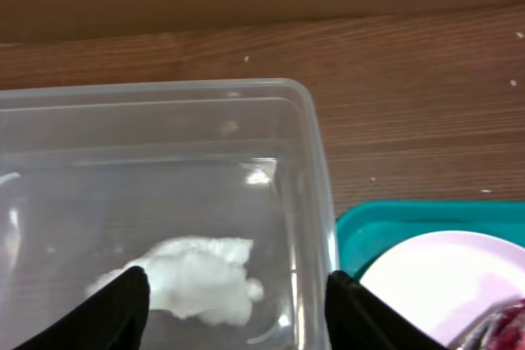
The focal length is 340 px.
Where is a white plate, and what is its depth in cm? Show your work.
Pixel: (450, 273)
Opposite edges: (462, 330), (467, 232)
Span in pixels = sqrt((467 - 462)^2 + (330 - 232)^2) = 98 px
Physical span: about 7.2 cm
Depth = focal length * physical span / span in pixels = 340 * 7.2 / 98 = 25.0 cm
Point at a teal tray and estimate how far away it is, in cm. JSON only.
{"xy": [379, 223], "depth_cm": 27.9}
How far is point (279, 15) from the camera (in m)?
0.374
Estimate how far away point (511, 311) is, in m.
0.240
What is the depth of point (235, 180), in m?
0.306
